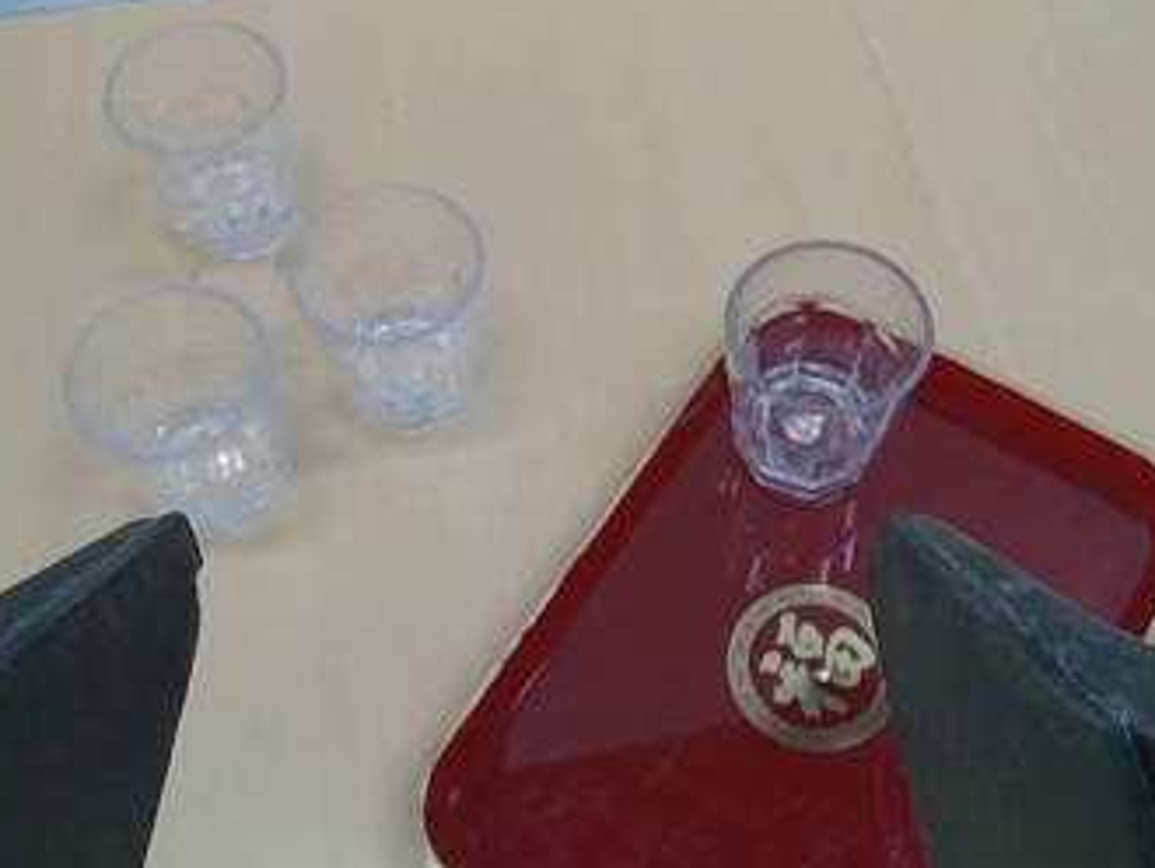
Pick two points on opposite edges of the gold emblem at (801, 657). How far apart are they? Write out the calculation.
Actual size ~ 5.2 cm
Edge pixels: (789, 590), (819, 752)
Apparent size = sqrt((819 - 789)**2 + (752 - 590)**2) = 165 px
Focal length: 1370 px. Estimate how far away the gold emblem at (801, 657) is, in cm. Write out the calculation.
Depth = focal length * actual size / apparent size = 1370 * 5.2 / 165 = 43.2 cm
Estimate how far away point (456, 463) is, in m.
0.476
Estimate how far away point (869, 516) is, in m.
0.459
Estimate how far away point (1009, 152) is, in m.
0.544
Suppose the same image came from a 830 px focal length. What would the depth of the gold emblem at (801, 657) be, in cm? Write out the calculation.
Depth = focal length * actual size / apparent size = 830 * 5.2 / 165 = 26.2 cm
